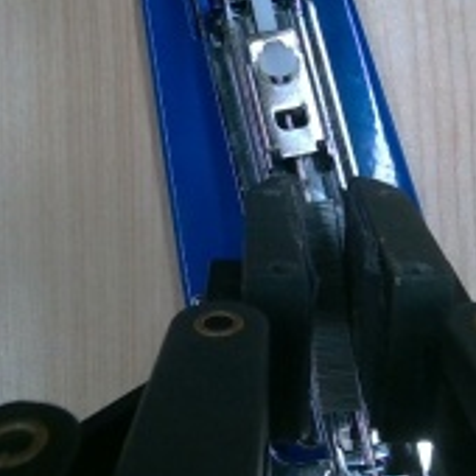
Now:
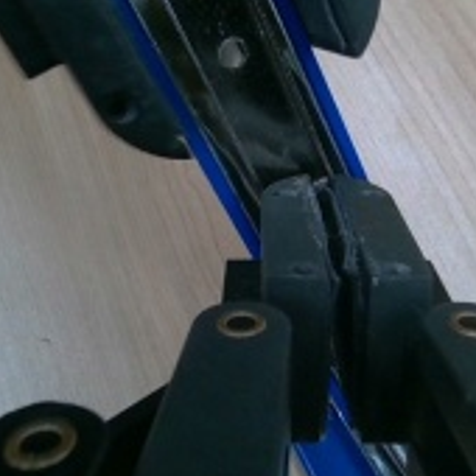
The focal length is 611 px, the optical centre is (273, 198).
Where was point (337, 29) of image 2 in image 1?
moved
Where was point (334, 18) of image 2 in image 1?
moved
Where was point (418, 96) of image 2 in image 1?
out of view
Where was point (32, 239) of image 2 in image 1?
out of view
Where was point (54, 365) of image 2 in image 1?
out of view
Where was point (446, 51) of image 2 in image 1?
out of view
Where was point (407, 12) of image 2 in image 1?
out of view
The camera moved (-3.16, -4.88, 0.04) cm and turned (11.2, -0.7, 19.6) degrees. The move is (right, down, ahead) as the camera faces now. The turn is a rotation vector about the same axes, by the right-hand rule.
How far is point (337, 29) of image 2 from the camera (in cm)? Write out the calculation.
Match in image 1: it moved, so can't triangulate
Estimated depth ≈ 8.7 cm
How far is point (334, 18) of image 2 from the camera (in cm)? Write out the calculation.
Match in image 1: it moved, so can't triangulate
Estimated depth ≈ 8.6 cm
